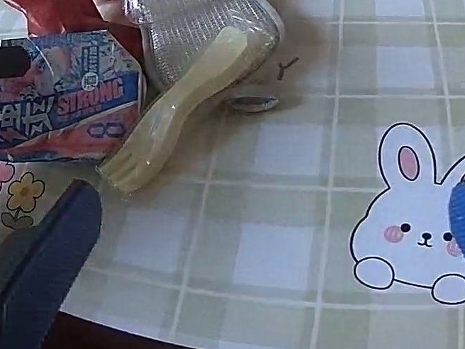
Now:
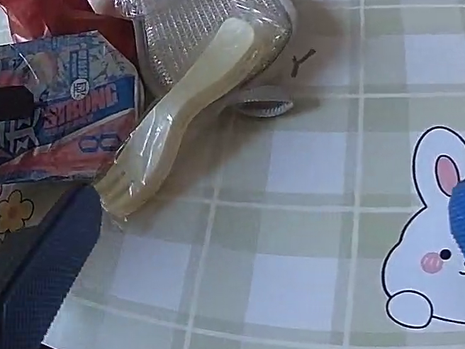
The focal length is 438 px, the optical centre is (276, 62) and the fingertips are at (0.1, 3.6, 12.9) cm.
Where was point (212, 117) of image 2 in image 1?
[209, 109]
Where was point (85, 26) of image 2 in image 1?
[96, 27]
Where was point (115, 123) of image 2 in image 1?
[121, 113]
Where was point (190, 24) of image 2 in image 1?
[191, 32]
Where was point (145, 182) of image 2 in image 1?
[150, 162]
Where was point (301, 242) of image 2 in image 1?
[282, 216]
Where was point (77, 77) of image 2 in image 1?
[88, 71]
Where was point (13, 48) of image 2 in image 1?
[30, 42]
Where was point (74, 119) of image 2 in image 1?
[85, 108]
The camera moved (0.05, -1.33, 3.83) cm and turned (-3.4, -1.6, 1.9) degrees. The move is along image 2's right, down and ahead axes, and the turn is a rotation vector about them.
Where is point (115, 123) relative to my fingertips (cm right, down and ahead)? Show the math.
In image 1: (121, 113)
Lens distortion: large, but it has little effect on this depth
With the camera's turn undone = (121, 113) rotated by (3.4, 1.6, -1.9) degrees = (137, 91)
Shift in y = 91 − 123 = -32 px
Pixels from centre = 91 − 62 = 29 px
Depth = (focal length × move down − pixels from centre × move ahead) ÷ shift = (438 × (-1.33) − 29 × 3.83) ÷ (-32) = (-582.54 − 111.07) ÷ (-32) = -693.61 ÷ (-32) = 21.7 cm
Right of the camera ≈ -8.5 cm
Down from the camera ≈ 3.2 cm
From the fingertips = (right, down, depth) − fingertips = (-8.5, 3.2, 21.7) − (0.1, 3.6, 12.9) = (-8.6, -0.4, 8.8) cm
Between the fingers? no
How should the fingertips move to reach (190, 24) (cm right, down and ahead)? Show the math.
In image 1: (191, 32)
Lens distortion: small
With the camera's turn undone = (191, 32) rotated by (3.4, 1.6, -1.9) degrees = (202, 9)
Shift in y = 9 − 24 = -15 px
Pixels from centre = 9 − 62 = -53 px
Depth = (focal length × move down − pixels from centre × move ahead) ÷ shift = (438 × (-1.33) − (-53) × 3.83) ÷ (-15) = (-582.54 − (-202.99)) ÷ (-15) = -379.55 ÷ (-15) = 25.3 cm
Right of the camera = (x − centre x) × depth ÷ focal length = (190 − 276) × 25.3 ÷ 438 = -5.0 cm
Down from the camera = (y − centre y) × depth ÷ focal length = (24 − 62) × 25.3 ÷ 438 = -2.2 cm
From the fingertips = (right, down, depth) − fingertips = (-5.0, -2.2, 25.3) − (0.1, 3.6, 12.9) = (-5.1, -5.8, 12.4) cm
Between the fingers? no
